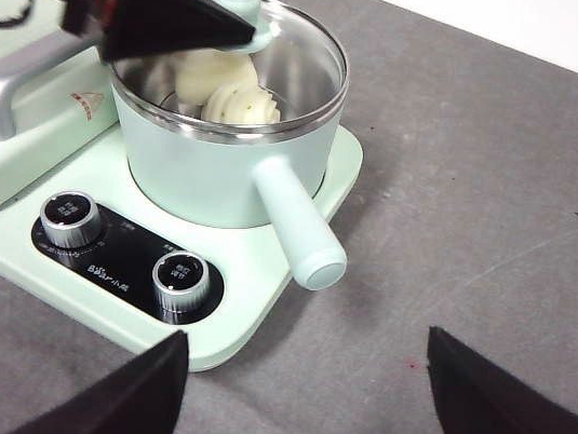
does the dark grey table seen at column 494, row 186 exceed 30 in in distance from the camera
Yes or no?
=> no
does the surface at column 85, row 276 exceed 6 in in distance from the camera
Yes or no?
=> yes
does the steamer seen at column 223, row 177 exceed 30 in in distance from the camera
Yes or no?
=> no
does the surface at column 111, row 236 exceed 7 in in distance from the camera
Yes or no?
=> yes
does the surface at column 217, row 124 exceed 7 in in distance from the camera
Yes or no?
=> yes
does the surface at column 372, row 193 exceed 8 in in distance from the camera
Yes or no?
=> yes
